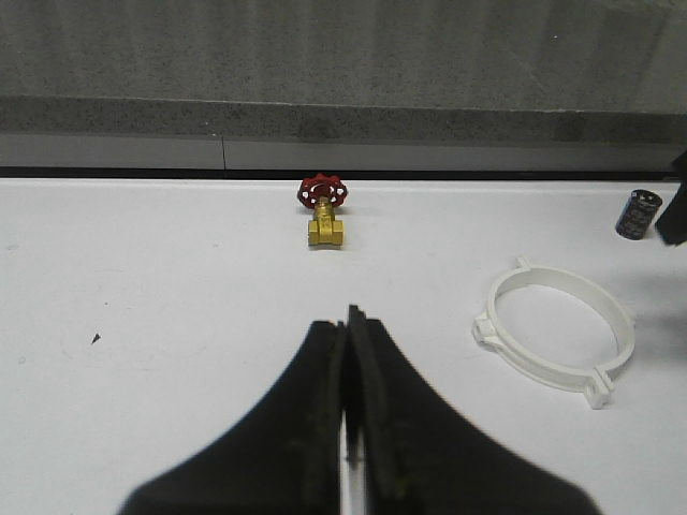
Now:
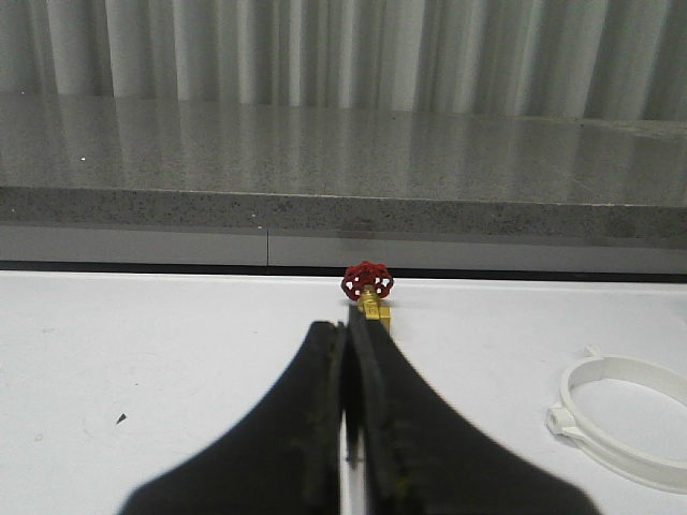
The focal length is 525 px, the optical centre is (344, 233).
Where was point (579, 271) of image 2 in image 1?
[526, 171]
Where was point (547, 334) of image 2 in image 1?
[487, 240]
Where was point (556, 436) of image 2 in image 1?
[479, 342]
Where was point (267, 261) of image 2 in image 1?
[224, 164]
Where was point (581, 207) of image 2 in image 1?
[533, 113]
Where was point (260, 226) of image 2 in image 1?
[214, 134]
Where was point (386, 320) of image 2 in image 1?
[339, 233]
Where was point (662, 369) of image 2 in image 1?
[580, 279]
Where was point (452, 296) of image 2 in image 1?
[404, 201]
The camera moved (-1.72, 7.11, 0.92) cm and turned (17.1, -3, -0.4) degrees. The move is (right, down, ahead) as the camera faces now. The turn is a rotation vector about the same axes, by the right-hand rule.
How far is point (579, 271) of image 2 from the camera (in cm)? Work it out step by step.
In image 1: (526, 171)
Lens distortion: small
Without the rotation = (526, 171) rotated by (-17.1, 3, 0.4) degrees = (559, 331)
Shift in y = 331 - 271 = 60 px
Pixels from centre = 331 - 233 = 98 px
Depth = (focal length * move down - pixels from centre * move ahead) / shift = (525 * 7.11 - 98 * 0.92) / 60 = (3732.75 - 90.16) / 60 = 3642.59 / 60 = 60.7 cm
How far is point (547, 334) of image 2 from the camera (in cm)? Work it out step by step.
In image 1: (487, 240)
Lens distortion: small
Without the rotation = (487, 240) rotated by (-17.1, 3, 0.4) degrees = (525, 405)
Shift in y = 405 - 334 = 71 px
Pixels from centre = 405 - 233 = 172 px
Depth = (focal length * move down - pixels from centre * move ahead) / shift = (525 * 7.11 - 172 * 0.92) / 71 = (3732.75 - 158.24) / 71 = 3574.51 / 71 = 50.3 cm
